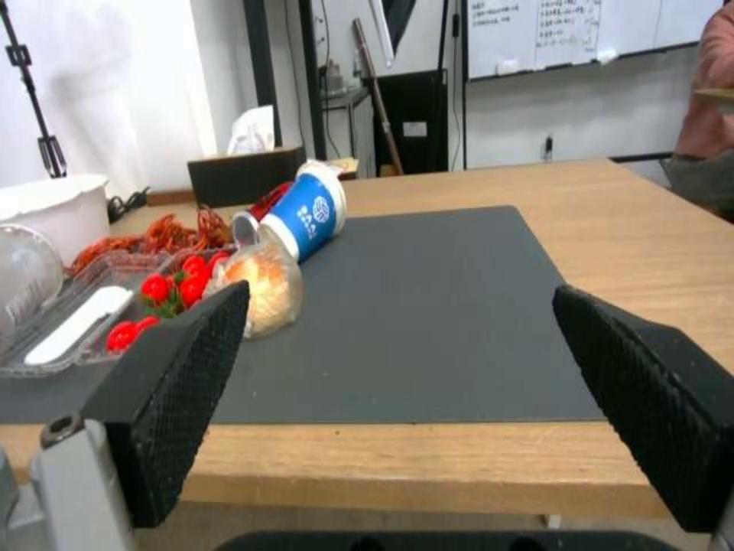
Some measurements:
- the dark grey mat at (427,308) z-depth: 14 in
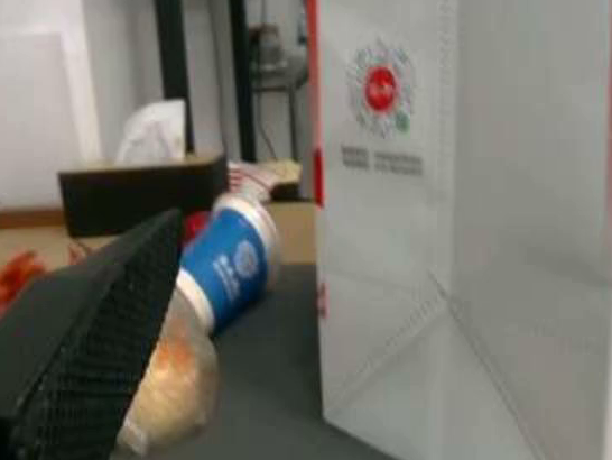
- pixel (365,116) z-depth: 12 in
